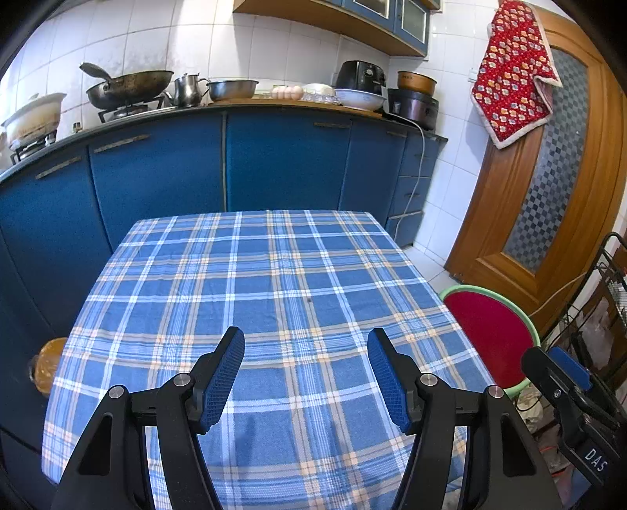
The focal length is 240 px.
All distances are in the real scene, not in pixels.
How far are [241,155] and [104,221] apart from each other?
0.435 m

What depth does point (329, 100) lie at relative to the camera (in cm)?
74.1

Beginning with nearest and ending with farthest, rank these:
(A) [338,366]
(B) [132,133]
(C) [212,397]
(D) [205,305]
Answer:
(C) [212,397]
(A) [338,366]
(D) [205,305]
(B) [132,133]

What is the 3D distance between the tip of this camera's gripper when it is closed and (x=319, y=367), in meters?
0.132

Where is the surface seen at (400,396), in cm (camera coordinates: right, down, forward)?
(3.2, 4.4, 7.0)

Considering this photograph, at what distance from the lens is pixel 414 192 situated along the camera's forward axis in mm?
1244

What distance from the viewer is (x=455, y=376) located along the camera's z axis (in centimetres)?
23.0

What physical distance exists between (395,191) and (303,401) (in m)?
1.156

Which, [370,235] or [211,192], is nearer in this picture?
[370,235]

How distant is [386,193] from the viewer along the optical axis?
1107mm

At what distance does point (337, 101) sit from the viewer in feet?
2.547

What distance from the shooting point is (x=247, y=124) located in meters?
0.574

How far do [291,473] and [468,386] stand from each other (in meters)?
0.219

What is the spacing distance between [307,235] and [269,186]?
1.189ft

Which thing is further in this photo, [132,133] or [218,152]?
[218,152]

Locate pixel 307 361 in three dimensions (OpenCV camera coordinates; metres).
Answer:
(-0.001, 0.099, 0.245)

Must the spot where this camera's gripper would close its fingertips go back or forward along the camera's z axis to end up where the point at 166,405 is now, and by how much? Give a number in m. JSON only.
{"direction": "back", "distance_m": 0.072}

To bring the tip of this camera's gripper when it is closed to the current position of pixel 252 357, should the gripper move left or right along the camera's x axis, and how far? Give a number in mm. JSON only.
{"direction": "left", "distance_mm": 60}

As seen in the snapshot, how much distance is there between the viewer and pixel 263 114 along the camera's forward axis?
1.900ft

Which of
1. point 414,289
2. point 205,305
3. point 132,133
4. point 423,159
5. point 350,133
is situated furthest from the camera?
point 423,159

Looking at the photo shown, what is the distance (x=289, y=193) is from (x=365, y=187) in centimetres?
38.5

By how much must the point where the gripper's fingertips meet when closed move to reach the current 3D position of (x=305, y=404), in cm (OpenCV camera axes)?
(-0.2, 9.5, 7.6)

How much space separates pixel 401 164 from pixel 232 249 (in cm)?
98.7

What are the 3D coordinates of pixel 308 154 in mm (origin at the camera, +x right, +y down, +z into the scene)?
(1, -377, 744)

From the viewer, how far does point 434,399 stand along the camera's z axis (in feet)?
0.206

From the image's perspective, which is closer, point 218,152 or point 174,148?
point 174,148

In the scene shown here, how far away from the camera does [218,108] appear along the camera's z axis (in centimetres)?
49.5
